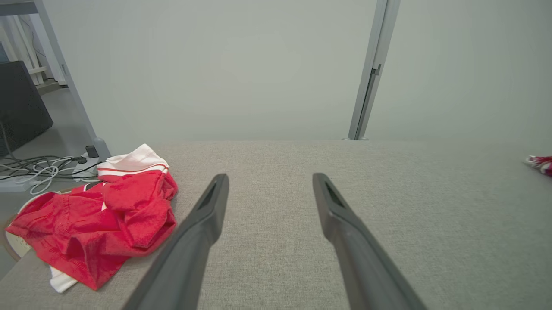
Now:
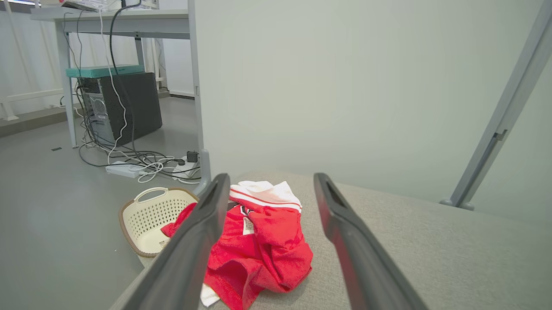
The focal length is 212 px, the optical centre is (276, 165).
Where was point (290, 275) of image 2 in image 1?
[141, 234]
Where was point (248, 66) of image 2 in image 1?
[116, 30]
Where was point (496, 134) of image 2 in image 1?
[373, 70]
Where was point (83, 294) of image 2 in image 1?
out of view
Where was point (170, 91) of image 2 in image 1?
[58, 82]
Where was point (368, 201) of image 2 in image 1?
[258, 150]
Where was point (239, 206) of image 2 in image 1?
[102, 184]
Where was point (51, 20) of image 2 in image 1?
out of view
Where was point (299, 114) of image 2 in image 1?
[192, 78]
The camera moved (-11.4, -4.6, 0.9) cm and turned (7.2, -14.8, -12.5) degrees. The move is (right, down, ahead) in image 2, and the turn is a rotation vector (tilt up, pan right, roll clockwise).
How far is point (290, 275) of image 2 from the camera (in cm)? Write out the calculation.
Match in image 1: (141, 234)
Lens distortion: small
Without the rotation = (141, 234) rotated by (-7.2, 14.8, 12.5) degrees = (192, 231)
Disparity in x = 192 − 290 = -98 px
Pixels from centre = 192 − 276 = -84 px
Depth = (focal length × move right − pixels from centre × move ahead) / disparity = (212 × (-11.4) − (-84) × 0.9) / (-98) = (-2416.8 − (-75.6)) / (-98) = -2341.2 / (-98) = 23.9 cm
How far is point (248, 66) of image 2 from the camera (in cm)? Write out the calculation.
Match in image 1: (116, 30)
Lens distortion: too large to triangulate
Estimated depth ≈ 73.8 cm
